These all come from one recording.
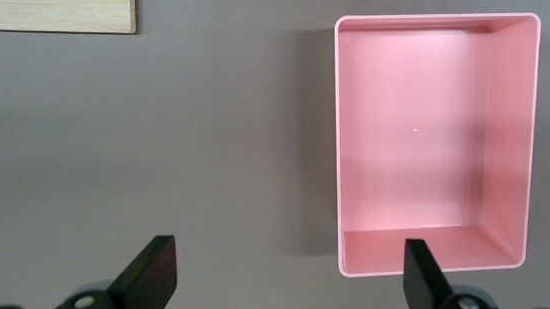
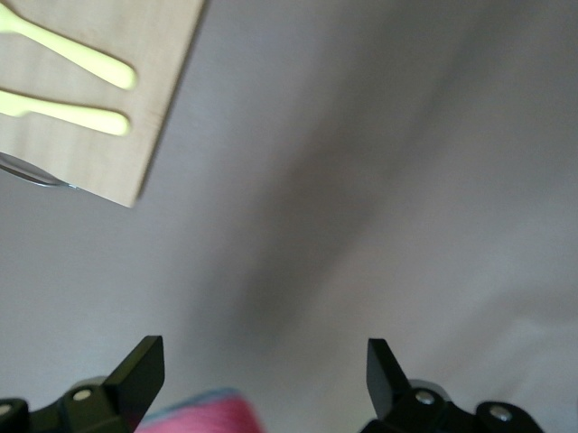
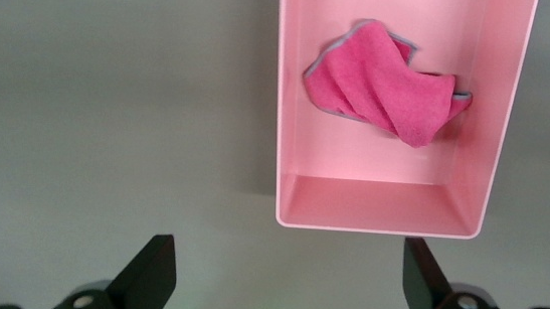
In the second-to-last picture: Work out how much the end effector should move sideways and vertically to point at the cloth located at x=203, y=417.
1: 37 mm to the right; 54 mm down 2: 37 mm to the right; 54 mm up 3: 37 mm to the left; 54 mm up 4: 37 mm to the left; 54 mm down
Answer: 4
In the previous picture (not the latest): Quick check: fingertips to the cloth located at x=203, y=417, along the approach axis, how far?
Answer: 22 mm
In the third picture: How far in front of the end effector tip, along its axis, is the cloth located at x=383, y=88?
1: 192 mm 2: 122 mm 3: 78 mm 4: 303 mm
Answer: 4
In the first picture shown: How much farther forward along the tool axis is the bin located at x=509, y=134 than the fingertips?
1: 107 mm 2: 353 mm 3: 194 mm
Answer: 2
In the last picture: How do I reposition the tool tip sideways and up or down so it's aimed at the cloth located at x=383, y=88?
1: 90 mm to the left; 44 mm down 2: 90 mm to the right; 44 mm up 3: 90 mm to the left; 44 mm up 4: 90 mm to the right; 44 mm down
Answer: 2
